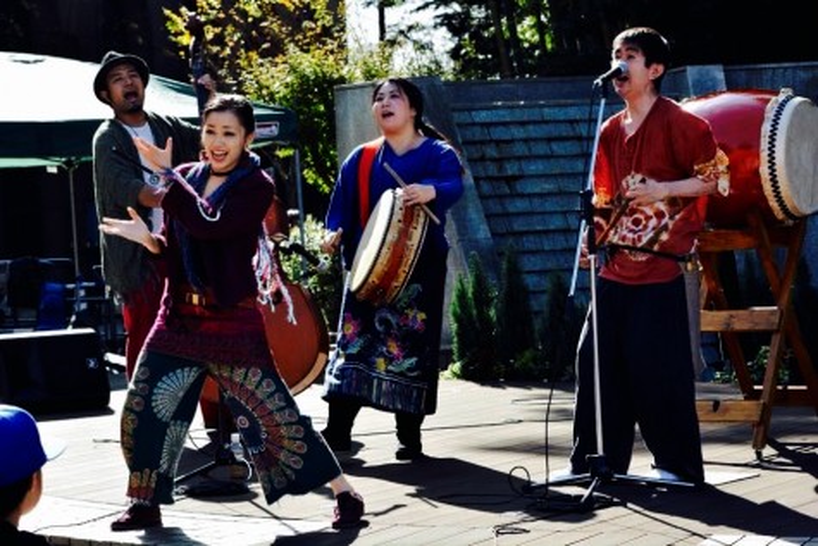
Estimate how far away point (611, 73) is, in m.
9.38
